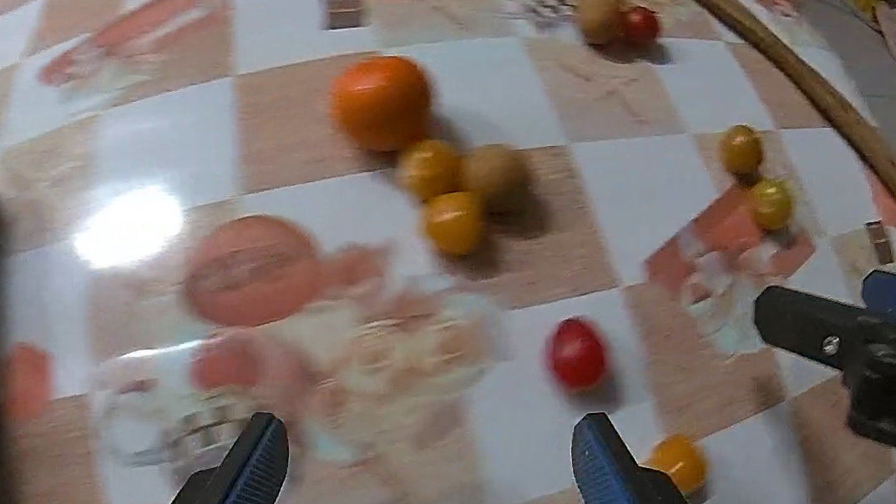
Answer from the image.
Does the orange near (382, 102) fit in 60 mm of space side to side? Return JSON.
Answer: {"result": true}
How far should the jaws open to grab the red tomato near (579, 352) (mm)? Return JSON.
Answer: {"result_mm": 18}
Okay, the orange near (382, 102) versus the counter near (632, 183): which one's closer to the camera? Return JSON.
Answer: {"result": "orange"}
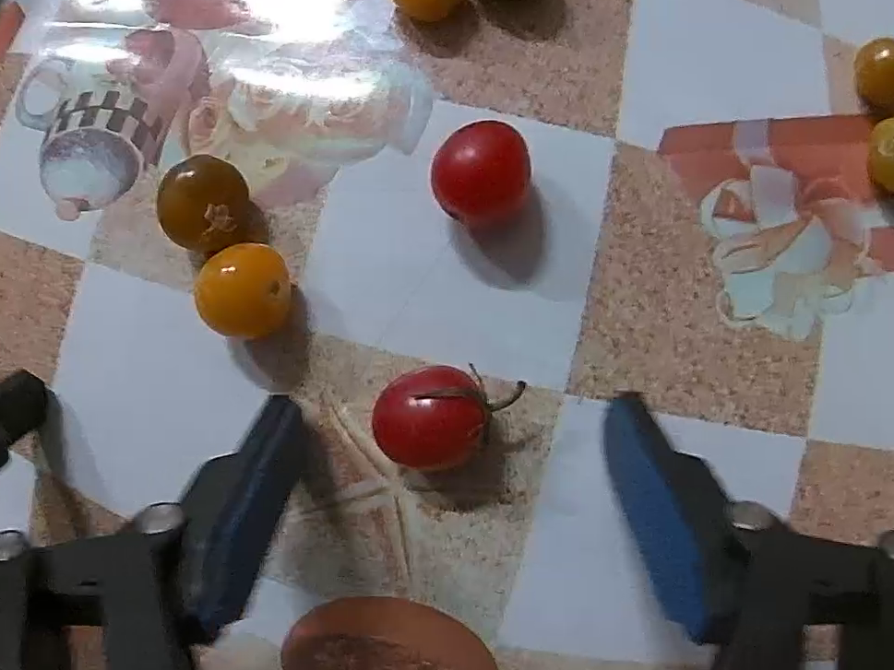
Does the red stemmed tomato near (428, 417) fit in 10 mm of space side to side? Return JSON.
Answer: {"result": false}
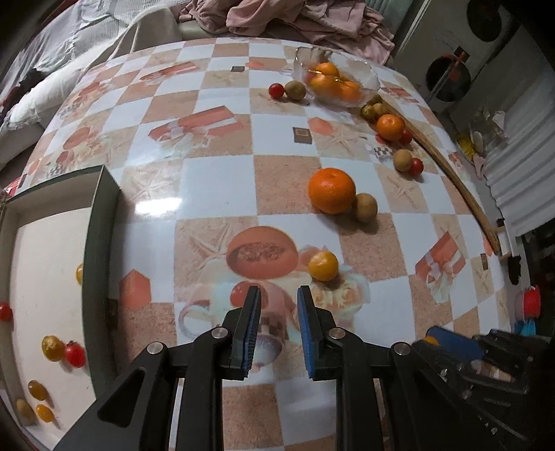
Does the small yellow-orange fruit near (323, 265) fit in 10 mm of space side to side? Return JSON.
Answer: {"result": false}
